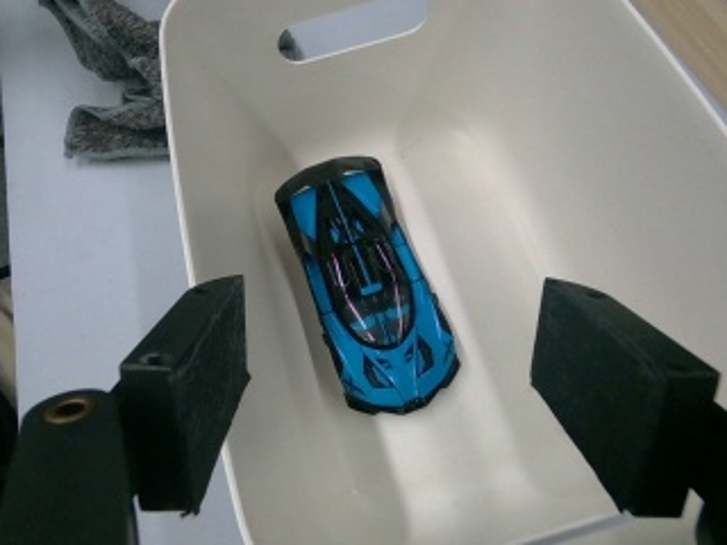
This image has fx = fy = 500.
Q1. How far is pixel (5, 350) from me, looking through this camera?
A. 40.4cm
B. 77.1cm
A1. A

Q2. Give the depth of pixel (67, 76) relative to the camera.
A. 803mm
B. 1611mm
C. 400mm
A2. C

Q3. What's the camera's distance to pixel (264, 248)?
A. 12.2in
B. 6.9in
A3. A

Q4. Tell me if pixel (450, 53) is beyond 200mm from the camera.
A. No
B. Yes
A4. B

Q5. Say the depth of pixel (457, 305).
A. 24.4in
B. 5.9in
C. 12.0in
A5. C

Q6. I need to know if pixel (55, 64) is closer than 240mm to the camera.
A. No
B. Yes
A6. A

